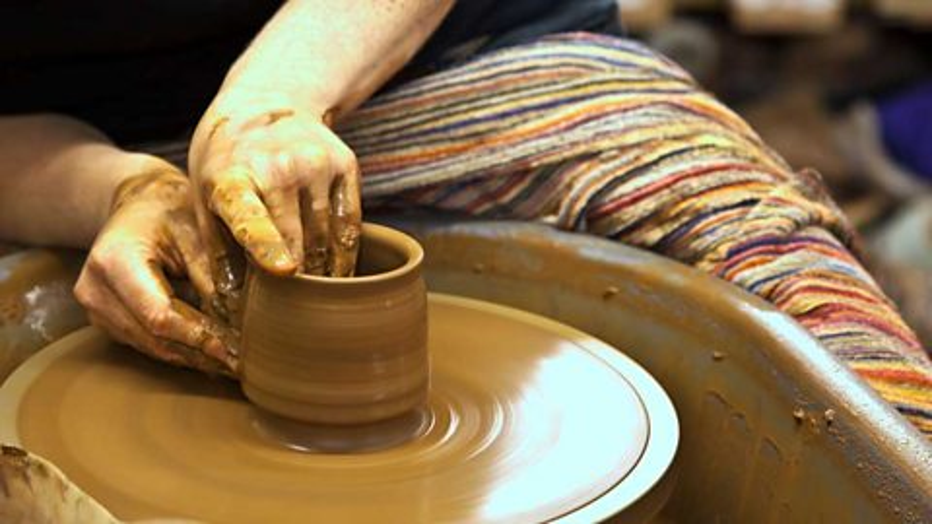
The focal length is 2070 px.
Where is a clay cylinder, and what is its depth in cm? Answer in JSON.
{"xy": [340, 338], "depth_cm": 113.7}
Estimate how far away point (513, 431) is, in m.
1.204
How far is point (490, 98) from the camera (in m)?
1.450
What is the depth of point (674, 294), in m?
1.332
